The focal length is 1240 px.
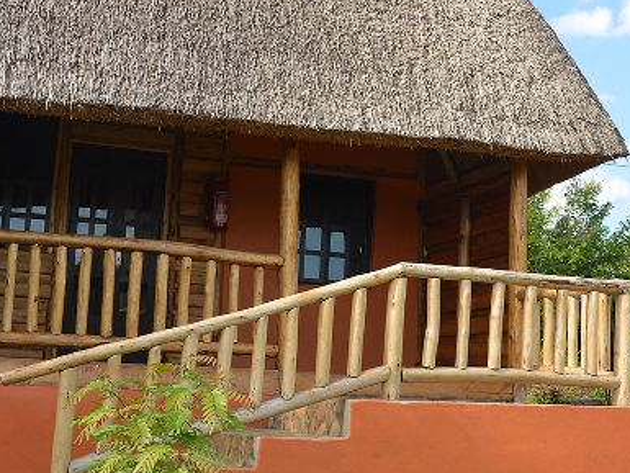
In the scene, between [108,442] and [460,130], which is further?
[460,130]

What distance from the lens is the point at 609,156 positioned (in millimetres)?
8779

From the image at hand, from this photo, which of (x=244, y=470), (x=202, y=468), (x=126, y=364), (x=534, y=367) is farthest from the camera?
(x=126, y=364)

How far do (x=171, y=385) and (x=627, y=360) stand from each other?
3284mm

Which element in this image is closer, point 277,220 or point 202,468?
point 202,468

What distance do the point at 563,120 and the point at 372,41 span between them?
4.90 feet

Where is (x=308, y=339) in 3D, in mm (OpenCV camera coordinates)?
(-45, 838, 10362)

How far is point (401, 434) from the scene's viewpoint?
693 cm

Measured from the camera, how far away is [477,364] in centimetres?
1059

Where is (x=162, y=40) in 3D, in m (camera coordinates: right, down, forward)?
(-1.03, -1.33, 8.40)

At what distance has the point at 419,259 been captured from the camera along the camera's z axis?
10.9 metres

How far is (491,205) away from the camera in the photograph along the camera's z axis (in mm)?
10490

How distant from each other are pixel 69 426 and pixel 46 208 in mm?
3679

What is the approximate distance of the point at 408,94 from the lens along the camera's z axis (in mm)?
8570

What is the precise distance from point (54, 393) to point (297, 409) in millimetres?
1753

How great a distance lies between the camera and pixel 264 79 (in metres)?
8.40

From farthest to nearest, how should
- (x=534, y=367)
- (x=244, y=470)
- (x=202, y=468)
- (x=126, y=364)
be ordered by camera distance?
1. (x=126, y=364)
2. (x=534, y=367)
3. (x=244, y=470)
4. (x=202, y=468)

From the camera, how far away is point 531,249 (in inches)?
832

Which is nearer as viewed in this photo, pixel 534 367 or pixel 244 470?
pixel 244 470

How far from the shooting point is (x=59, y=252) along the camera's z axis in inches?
327

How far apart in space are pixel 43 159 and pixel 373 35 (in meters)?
2.78

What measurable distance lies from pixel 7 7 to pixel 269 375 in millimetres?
3158

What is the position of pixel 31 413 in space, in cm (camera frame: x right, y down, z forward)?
(-178, 110, 814)
